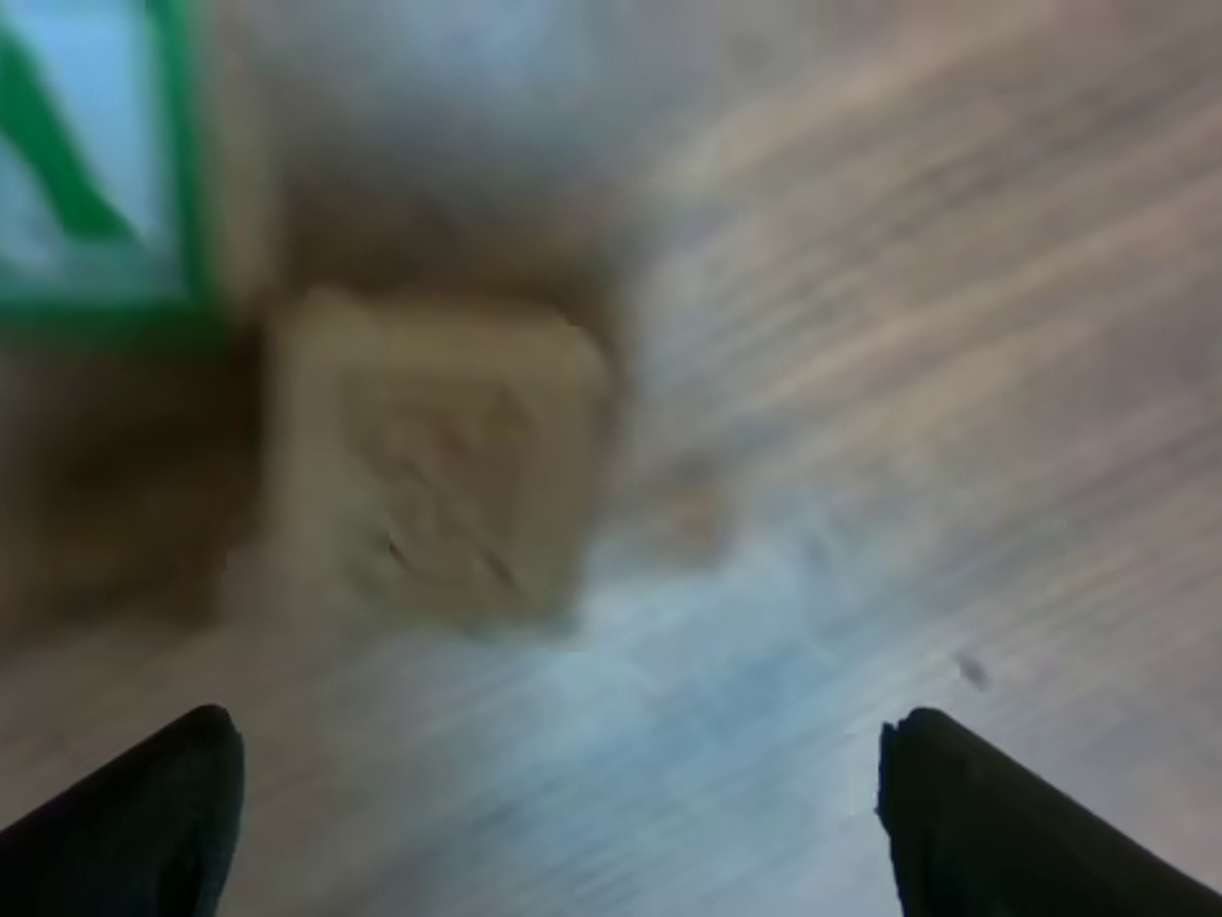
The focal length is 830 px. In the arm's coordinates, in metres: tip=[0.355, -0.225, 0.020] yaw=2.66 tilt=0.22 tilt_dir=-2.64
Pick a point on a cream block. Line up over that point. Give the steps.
Cream block: pixel (439, 459)
Going straight down, the gripper lands at: (525, 639)
Error right in the picture: about -0.012 m
Error up in the picture: about 0.036 m
Picture right, in the arm's axes = (cos(yaw), sin(yaw)) = (cos(2.66), sin(2.66)) = (-0.886, 0.463)
Picture up, in the arm's axes = (-sin(yaw), cos(yaw)) = (-0.463, -0.886)
Move = error right * picture right + error up * picture up = -0.012 * (-0.886, 0.463) + 0.036 * (-0.463, -0.886) = (-0.006, -0.037) m
New position = tip + move = (0.355, -0.225) + (-0.006, -0.037) = (0.349, -0.262) m
Length of the move = sqrt((-0.006)^2 + (-0.037)^2) = 0.037 m
Lined up before the move (within 0.02 m)? 0.037 >= 0.02, so no
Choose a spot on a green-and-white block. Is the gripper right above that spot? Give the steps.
Green-and-white block: pixel (6, 154)
Going straight down, the gripper lands at: (525, 639)
Error right in the picture: about -0.047 m
Error up in the picture: about 0.064 m
Picture right, in the arm's axes = (cos(yaw), sin(yaw)) = (cos(2.66), sin(2.66)) = (-0.886, 0.463)
Picture up, in the arm's axes = (-sin(yaw), cos(yaw)) = (-0.463, -0.886)
Move = error right * picture right + error up * picture up = -0.047 * (-0.886, 0.463) + 0.064 * (-0.463, -0.886) = (0.012, -0.078) m
New position = tip + move = (0.355, -0.225) + (0.012, -0.078) = (0.367, -0.303) m
Length of the move = sqrt(0.012^2 + (-0.078)^2) = 0.079 m
Lined up (within 0.02 m)? 0.079 >= 0.02, so no
